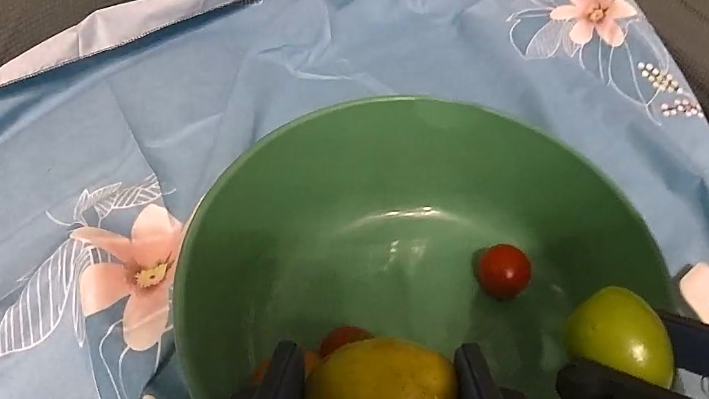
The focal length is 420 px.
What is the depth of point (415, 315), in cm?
22.0
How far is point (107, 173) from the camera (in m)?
0.260
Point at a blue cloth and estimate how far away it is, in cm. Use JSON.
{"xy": [38, 142], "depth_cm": 28.4}
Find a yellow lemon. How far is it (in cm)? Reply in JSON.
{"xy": [383, 393], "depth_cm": 10.3}
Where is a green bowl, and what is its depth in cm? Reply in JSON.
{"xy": [354, 161], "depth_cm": 21.0}
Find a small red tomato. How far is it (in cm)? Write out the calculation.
Pixel: (504, 270)
Opposite edges: (478, 284), (528, 258)
Apparent size = sqrt((528 - 478)^2 + (284 - 258)^2) = 56 px
Physical size: about 3.1 cm
Depth = focal length * physical size / apparent size = 420 * 3.1 / 56 = 23.2 cm
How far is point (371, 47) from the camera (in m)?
0.403
